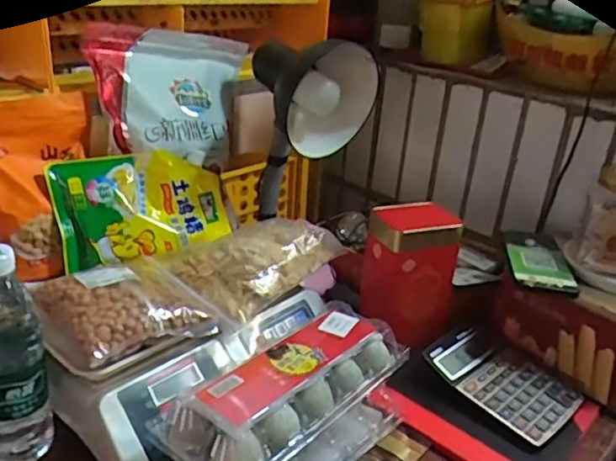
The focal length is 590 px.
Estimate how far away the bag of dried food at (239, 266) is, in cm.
67.6
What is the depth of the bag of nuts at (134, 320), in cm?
58.8
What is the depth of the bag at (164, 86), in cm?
74.7
